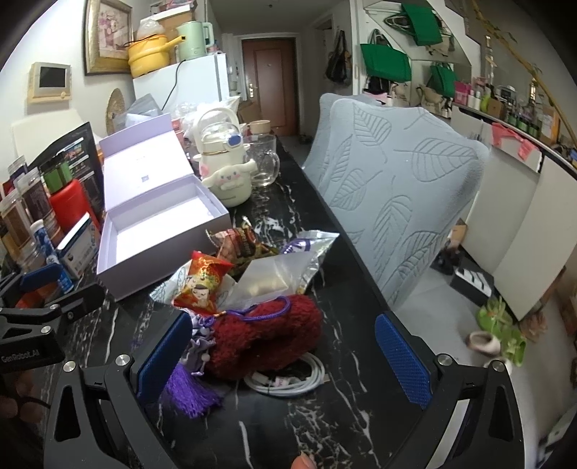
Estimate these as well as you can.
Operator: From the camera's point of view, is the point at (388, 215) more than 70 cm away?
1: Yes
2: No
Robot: 2
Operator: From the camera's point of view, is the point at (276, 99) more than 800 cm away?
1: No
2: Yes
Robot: 1
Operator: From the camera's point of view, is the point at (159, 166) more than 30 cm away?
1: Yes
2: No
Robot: 1
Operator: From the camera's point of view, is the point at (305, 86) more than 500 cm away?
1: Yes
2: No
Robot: 2
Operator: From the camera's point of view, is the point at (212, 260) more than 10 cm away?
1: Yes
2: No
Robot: 1
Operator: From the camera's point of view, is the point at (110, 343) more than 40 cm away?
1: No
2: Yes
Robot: 1
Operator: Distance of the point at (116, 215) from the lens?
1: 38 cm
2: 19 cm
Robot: 1
